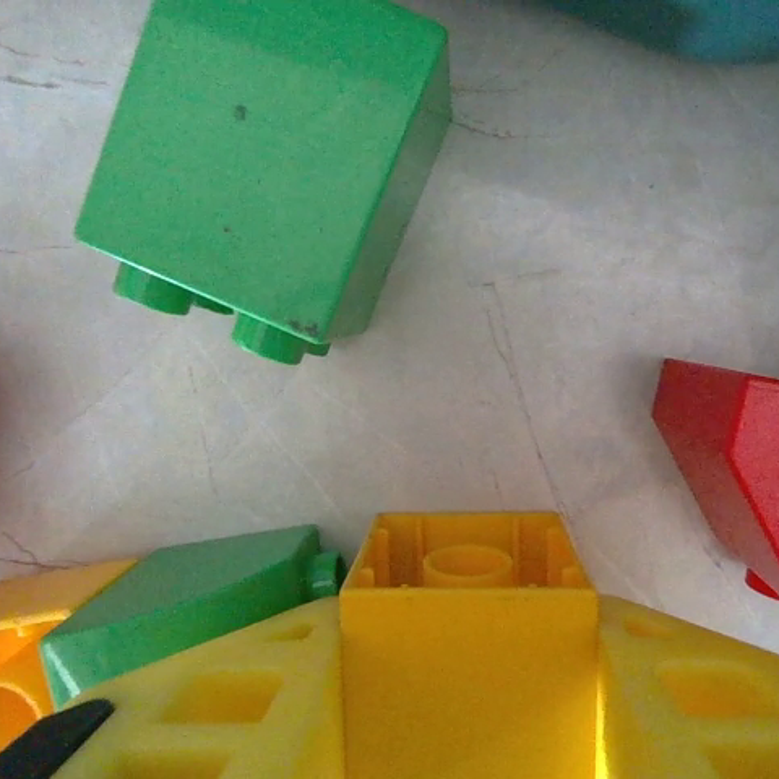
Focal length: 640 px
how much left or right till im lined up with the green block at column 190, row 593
About 1.5in left, I think.
